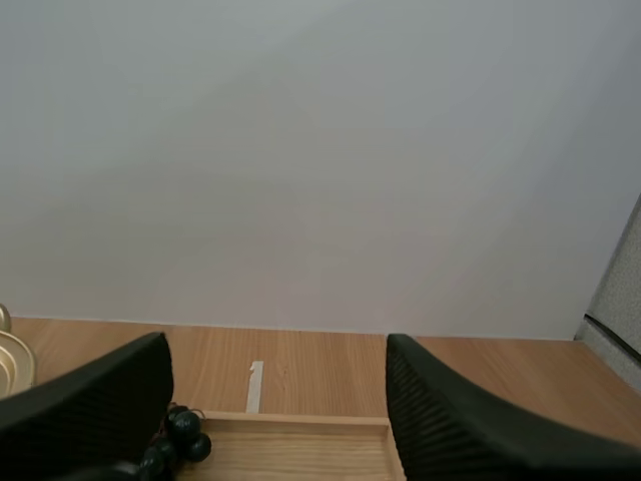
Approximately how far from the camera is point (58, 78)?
1.173 feet

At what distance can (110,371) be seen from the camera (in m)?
0.085

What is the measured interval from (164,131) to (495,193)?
0.359m

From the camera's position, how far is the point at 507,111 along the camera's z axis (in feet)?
1.307

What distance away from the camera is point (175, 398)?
37.4 centimetres

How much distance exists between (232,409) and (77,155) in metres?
0.296

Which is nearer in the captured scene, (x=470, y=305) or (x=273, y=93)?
(x=273, y=93)

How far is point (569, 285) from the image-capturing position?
49.1 cm

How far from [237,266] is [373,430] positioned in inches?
8.94

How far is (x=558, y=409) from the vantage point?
40.9 centimetres

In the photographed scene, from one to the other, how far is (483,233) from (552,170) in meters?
0.100

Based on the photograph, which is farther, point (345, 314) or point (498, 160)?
point (345, 314)

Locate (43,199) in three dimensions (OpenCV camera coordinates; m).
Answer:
(-0.294, -0.047, 0.404)

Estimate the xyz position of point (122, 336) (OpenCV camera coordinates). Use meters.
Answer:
(-0.232, 0.106, 0.447)

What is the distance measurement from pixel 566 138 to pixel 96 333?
0.569 metres

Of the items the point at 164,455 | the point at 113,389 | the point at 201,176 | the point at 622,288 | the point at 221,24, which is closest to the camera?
the point at 113,389

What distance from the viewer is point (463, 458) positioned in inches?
2.54

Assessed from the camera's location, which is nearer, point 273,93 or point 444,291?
point 273,93

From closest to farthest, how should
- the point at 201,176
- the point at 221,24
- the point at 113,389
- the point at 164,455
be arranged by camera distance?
the point at 113,389 → the point at 164,455 → the point at 221,24 → the point at 201,176

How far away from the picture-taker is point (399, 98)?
0.385 meters

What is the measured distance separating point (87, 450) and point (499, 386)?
0.449 m

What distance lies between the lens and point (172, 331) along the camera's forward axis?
0.465 metres

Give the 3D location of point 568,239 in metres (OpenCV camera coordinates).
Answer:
(0.296, -0.005, 0.465)
